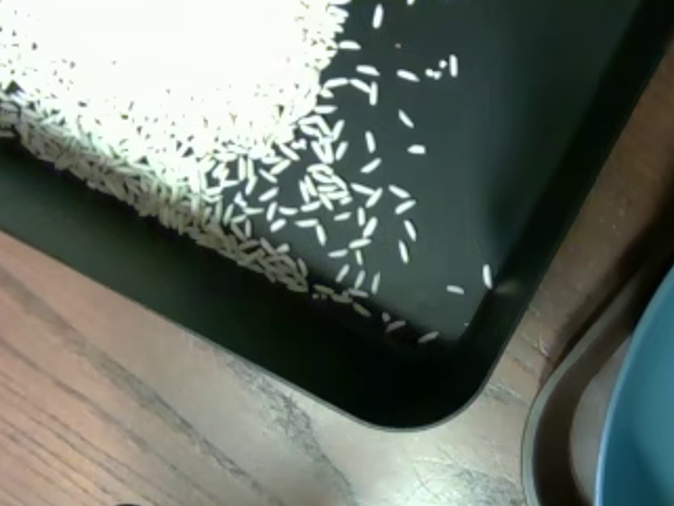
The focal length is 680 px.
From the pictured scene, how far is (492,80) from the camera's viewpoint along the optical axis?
0.626 feet

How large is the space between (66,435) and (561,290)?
0.575 ft

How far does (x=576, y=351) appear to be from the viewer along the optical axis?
7.31 inches

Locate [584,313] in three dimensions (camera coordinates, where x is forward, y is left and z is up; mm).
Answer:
(191, -72, -18)

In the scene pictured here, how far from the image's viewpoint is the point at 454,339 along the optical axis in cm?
20.3

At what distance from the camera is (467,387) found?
0.563 ft

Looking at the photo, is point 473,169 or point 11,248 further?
point 11,248

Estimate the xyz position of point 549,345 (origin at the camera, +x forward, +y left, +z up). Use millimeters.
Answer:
(195, -63, -27)

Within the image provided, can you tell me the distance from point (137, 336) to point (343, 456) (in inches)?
3.07

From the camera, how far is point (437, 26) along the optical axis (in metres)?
0.19

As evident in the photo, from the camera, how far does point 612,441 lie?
0.484ft

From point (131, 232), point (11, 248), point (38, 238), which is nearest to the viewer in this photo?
point (38, 238)

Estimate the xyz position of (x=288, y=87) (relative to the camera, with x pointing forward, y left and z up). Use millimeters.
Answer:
(208, 13, 48)

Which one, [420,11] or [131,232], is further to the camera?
[131,232]

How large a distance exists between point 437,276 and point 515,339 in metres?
0.03

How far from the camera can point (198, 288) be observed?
0.712ft

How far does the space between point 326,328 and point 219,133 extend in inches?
2.61

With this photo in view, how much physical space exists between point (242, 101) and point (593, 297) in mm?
118

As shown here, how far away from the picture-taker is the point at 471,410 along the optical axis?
20.5cm

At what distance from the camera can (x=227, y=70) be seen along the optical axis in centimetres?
21.3

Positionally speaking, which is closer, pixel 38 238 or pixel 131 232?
pixel 38 238

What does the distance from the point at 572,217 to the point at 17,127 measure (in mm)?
173

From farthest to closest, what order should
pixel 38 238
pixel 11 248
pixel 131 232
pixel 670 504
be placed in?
pixel 11 248 > pixel 131 232 > pixel 38 238 > pixel 670 504
